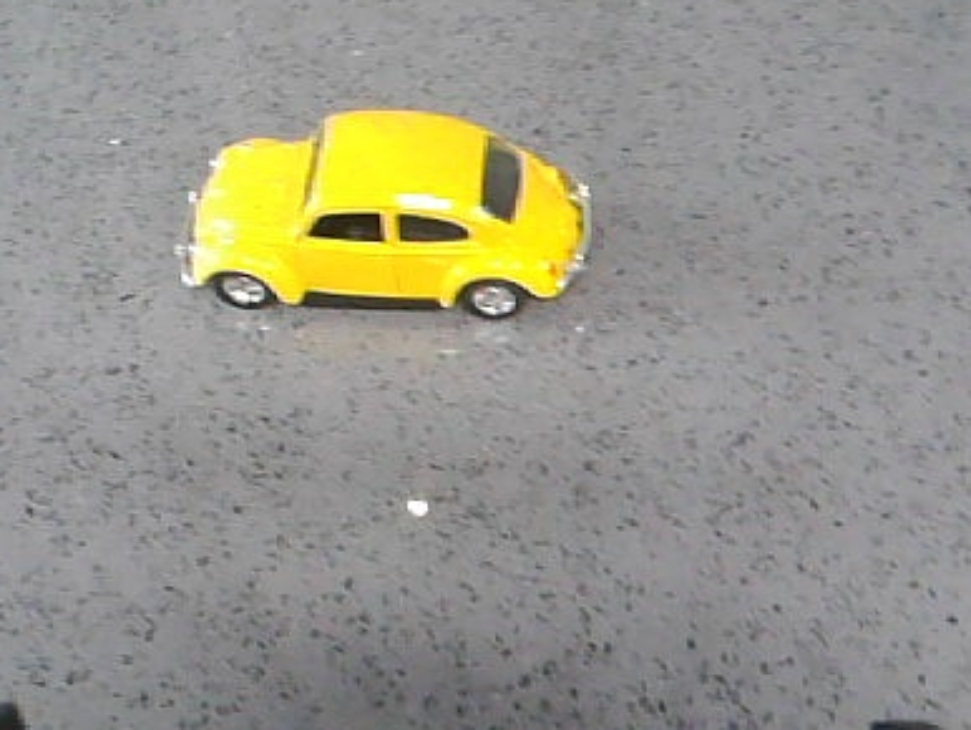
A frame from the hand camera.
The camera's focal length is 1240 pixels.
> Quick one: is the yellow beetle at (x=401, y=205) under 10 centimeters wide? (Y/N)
Y.
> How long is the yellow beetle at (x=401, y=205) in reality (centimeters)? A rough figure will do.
11
